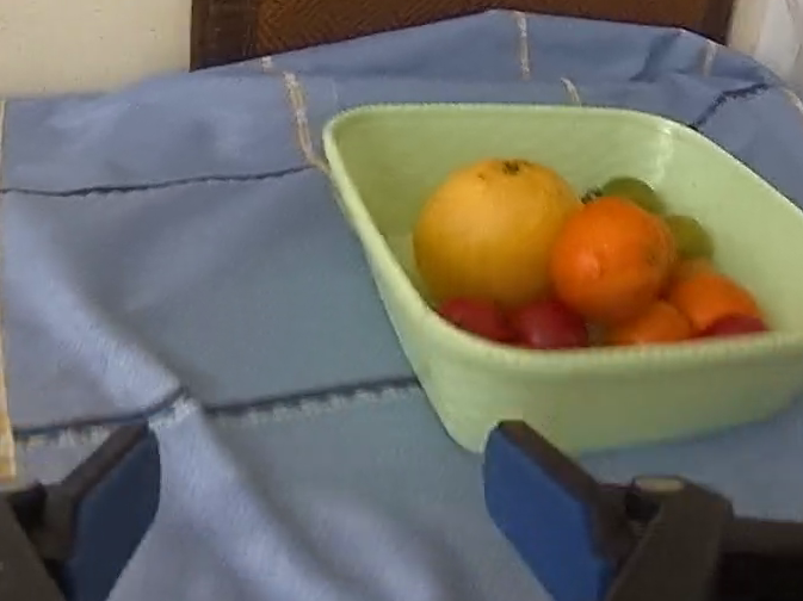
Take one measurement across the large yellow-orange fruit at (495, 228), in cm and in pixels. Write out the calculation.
Physical size ~ 5.0 cm
Opposite edges: (493, 304), (498, 158)
Size in pixels = sqrt((498 - 493)**2 + (304 - 158)**2) = 146 px
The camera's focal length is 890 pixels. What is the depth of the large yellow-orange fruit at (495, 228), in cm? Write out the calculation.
Depth = focal length * physical size / size in pixels = 890 * 5.0 / 146 = 30.5 cm
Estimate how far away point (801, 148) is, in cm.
47.9
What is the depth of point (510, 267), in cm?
29.1
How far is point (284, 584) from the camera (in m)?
0.213
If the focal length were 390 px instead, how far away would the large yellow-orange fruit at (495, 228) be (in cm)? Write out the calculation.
Depth = focal length * physical size / size in pixels = 390 * 5.0 / 146 = 13.4 cm
